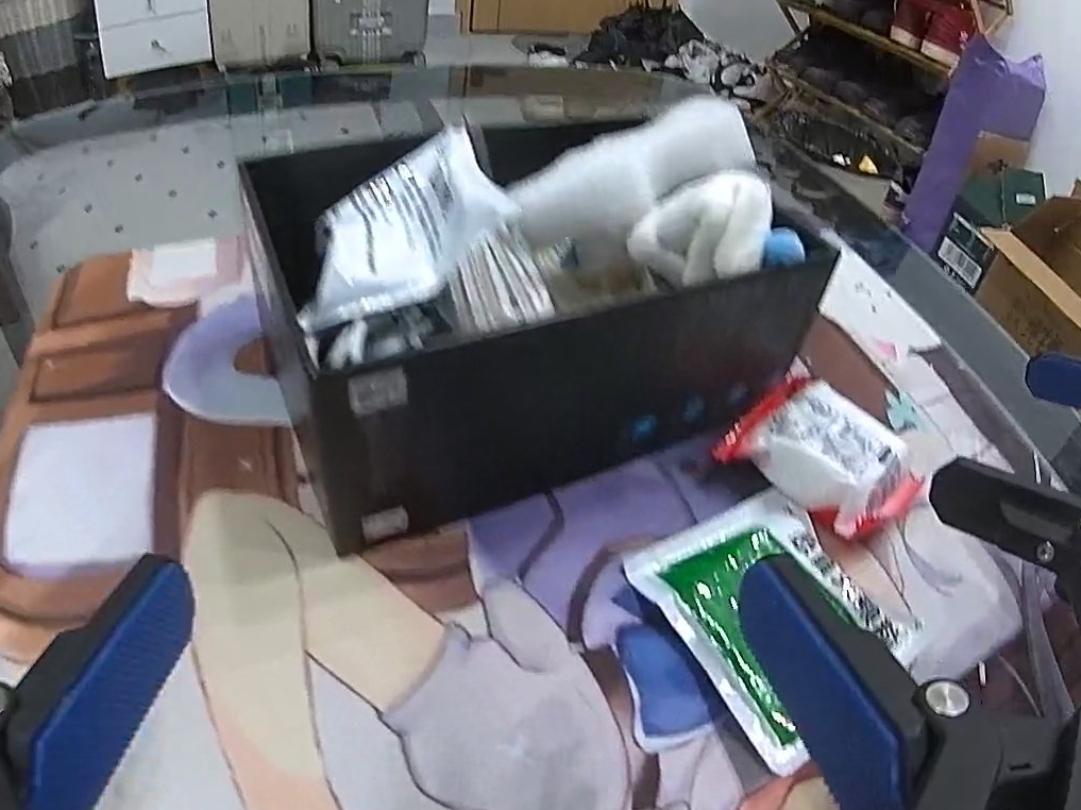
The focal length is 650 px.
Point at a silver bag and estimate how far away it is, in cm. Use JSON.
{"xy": [409, 226], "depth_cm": 19.2}
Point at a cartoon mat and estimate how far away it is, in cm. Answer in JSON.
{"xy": [367, 738], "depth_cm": 14.5}
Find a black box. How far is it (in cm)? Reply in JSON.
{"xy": [558, 397], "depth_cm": 17.4}
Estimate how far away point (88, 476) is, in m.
0.196
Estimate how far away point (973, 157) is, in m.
1.026
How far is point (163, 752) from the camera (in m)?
0.134
